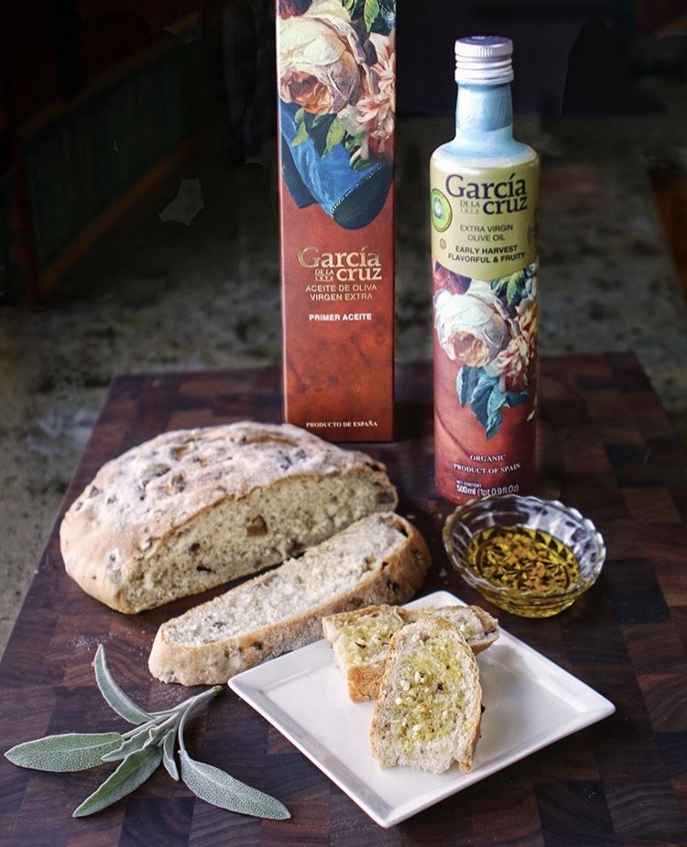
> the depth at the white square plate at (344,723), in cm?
93.3 centimeters or so.
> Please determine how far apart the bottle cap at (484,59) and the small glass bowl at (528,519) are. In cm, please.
I'd say 28.0 centimeters.
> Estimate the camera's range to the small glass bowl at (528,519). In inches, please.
Close to 43.2 inches.
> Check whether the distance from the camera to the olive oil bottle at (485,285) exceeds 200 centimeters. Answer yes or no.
no
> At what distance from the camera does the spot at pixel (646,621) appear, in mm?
I'd estimate 1011 millimeters.
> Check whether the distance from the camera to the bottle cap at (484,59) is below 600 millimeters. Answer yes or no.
no
